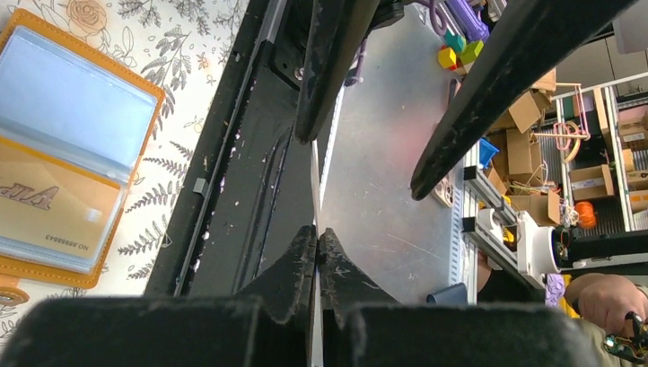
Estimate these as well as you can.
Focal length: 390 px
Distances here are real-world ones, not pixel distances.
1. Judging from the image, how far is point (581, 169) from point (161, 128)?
163.1 in
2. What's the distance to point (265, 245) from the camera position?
14.6 in
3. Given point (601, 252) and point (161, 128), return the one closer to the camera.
Point (161, 128)
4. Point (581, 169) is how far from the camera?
141.2 in
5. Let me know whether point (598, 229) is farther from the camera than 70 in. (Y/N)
Y
